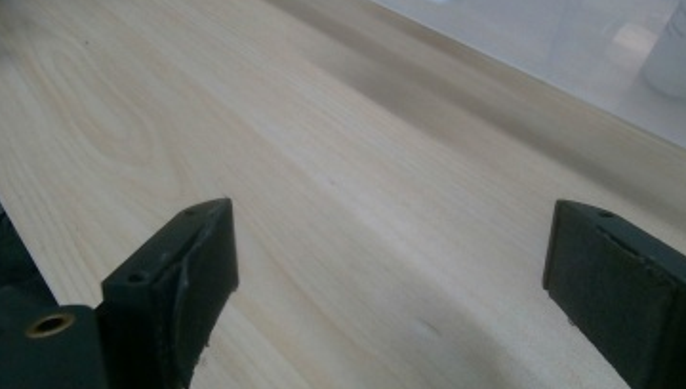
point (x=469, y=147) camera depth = 18 centimeters
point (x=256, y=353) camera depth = 15 centimeters
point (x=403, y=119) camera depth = 19 centimeters
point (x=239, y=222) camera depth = 18 centimeters
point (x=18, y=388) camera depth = 5 centimeters
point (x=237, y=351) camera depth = 15 centimeters
